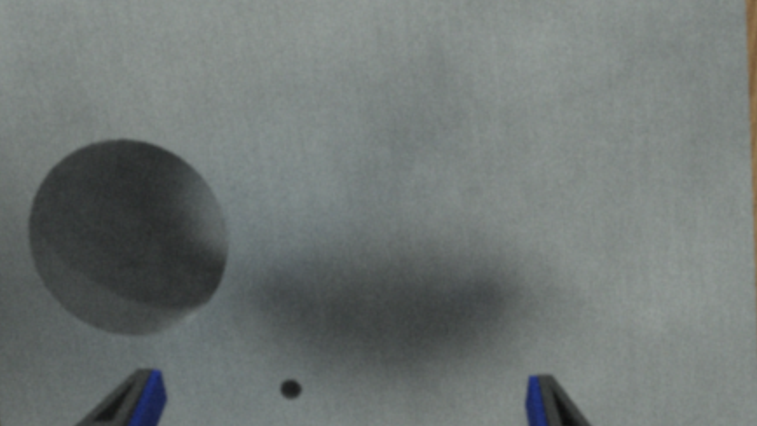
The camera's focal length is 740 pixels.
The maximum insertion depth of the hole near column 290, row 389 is 0.009 m.
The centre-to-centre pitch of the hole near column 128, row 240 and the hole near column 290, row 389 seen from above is 0.050 m.
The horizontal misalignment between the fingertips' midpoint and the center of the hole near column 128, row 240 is 0.056 m.
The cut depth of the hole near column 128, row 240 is 0.068 m.
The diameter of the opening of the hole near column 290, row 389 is 0.005 m.
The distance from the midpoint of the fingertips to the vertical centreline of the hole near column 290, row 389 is 0.025 m.
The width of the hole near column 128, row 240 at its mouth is 0.045 m.
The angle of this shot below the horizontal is 81 deg.
